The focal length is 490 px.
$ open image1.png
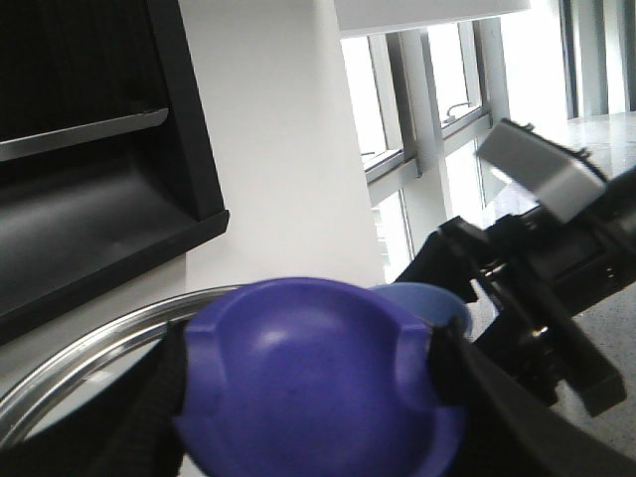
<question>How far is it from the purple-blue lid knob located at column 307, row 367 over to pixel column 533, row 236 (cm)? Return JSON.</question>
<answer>{"result_cm": 20.9}</answer>
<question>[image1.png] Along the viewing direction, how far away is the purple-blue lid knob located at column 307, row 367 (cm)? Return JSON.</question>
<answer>{"result_cm": 11.4}</answer>
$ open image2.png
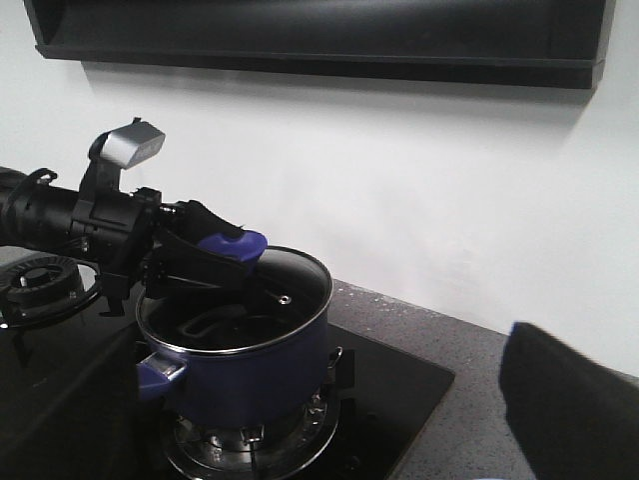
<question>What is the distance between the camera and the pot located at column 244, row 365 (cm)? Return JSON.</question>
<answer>{"result_cm": 36.7}</answer>
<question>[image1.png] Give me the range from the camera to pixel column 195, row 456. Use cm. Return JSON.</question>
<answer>{"result_cm": 8.7}</answer>
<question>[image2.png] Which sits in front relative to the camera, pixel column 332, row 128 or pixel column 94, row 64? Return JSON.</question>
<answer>{"result": "pixel column 332, row 128"}</answer>
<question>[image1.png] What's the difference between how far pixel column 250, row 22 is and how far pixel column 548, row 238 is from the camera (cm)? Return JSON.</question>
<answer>{"result_cm": 30.2}</answer>
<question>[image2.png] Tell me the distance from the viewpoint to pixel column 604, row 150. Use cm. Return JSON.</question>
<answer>{"result_cm": 45.2}</answer>
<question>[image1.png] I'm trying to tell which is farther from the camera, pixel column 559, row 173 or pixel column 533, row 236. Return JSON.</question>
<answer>{"result": "pixel column 533, row 236"}</answer>
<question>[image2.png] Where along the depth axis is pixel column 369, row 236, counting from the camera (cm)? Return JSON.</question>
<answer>{"result_cm": 65.0}</answer>
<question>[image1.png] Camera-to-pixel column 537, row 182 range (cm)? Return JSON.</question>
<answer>{"result_cm": 23.0}</answer>
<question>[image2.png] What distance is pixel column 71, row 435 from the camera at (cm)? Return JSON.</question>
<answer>{"result_cm": 8.6}</answer>
